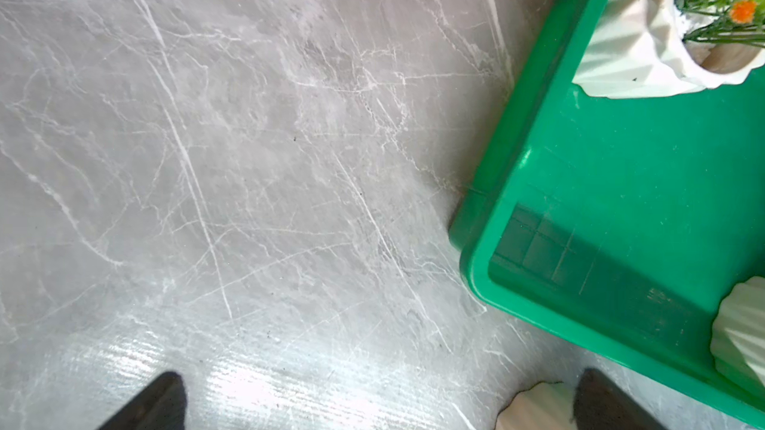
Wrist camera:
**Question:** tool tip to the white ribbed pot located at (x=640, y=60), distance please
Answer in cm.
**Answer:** I estimate 21.7 cm.

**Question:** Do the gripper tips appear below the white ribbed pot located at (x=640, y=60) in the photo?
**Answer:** Yes.

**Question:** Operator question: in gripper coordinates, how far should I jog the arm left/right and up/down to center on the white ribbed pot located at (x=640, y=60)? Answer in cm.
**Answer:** It's 14.2 cm right and 3.6 cm up in the gripper's frame.

